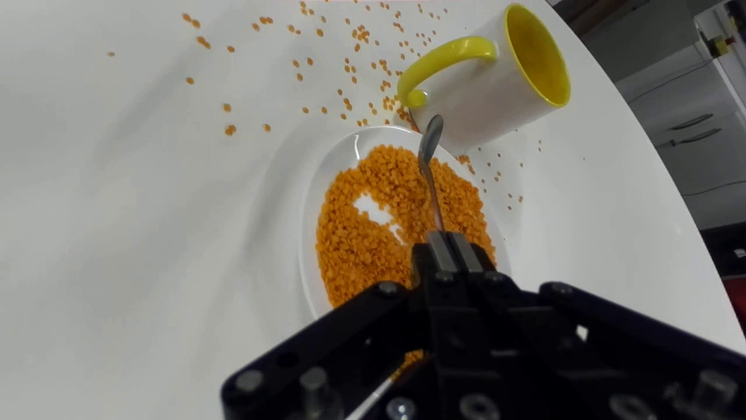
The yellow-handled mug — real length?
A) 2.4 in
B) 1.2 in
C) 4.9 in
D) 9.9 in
C) 4.9 in
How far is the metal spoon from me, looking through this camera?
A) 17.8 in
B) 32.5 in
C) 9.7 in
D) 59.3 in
C) 9.7 in
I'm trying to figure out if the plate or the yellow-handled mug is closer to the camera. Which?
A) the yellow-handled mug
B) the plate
B) the plate
